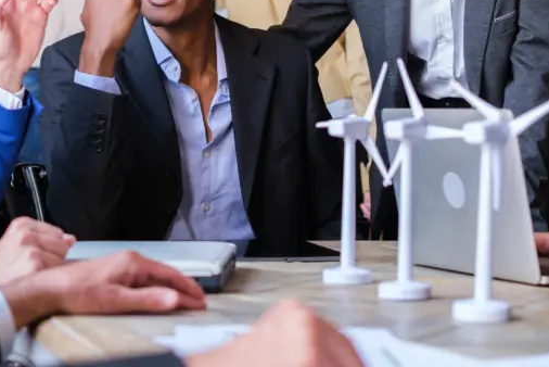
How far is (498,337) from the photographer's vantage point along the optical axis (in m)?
1.59

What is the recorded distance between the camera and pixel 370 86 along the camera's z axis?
13.2ft

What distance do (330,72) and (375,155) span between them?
233cm

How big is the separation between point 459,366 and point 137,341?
36 cm

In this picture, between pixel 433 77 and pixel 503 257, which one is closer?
pixel 503 257

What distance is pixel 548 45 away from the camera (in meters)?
3.26

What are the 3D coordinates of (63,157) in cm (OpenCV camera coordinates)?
(-44, -5, 291)

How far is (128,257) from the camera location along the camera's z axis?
1.82 m

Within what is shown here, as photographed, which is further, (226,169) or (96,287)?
(226,169)

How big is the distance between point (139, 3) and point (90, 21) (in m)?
0.12

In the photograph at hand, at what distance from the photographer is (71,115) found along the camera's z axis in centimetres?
289

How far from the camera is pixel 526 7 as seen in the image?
10.8 feet

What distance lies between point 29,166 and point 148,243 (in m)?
0.92

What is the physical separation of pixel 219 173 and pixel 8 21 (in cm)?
72

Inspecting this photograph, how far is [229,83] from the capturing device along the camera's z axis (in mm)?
3161

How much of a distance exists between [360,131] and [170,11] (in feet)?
3.85

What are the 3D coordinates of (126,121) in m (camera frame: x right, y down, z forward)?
(-0.32, -0.13, 3.00)

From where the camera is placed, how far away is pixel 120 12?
297 centimetres

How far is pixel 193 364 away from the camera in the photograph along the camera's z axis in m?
1.13

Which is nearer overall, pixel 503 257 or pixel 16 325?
pixel 16 325

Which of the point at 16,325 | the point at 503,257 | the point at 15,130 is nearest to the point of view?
the point at 16,325

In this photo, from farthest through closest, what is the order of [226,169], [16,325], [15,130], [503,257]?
[226,169]
[15,130]
[503,257]
[16,325]

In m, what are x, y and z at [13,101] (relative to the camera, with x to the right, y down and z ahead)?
(-0.49, -0.15, 2.61)
